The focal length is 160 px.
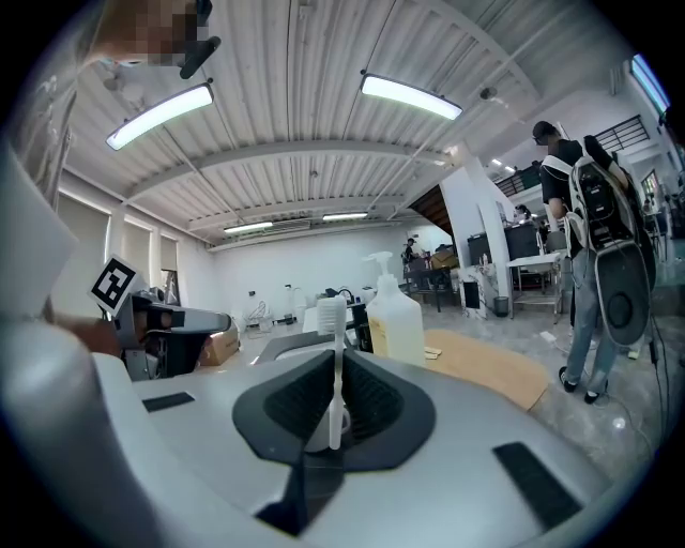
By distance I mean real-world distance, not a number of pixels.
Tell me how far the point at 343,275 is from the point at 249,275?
8.940 ft

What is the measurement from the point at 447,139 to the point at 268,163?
9.616ft

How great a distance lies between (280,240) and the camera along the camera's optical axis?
4482 mm

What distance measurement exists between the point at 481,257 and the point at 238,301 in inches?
230.38

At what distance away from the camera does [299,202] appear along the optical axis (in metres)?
3.454

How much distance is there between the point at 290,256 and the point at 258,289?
133.4 cm

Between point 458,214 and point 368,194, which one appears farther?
point 368,194

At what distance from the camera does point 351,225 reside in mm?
4785

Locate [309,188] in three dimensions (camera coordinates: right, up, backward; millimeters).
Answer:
(-700, 1695, -3089)

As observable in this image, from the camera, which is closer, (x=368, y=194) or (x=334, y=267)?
(x=368, y=194)

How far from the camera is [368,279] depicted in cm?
497.2

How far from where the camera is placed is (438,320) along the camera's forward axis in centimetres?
255.1

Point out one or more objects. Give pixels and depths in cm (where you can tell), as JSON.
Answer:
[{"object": "pump soap bottle", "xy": [395, 316], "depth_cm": 23.7}, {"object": "cup", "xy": [320, 428]}]

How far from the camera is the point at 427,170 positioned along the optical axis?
9.404ft

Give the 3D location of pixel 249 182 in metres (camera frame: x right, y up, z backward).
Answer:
(-1.630, 1.538, -2.372)

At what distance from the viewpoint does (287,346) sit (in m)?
0.728

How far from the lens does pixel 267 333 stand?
363.4 centimetres

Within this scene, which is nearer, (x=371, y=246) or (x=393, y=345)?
(x=393, y=345)
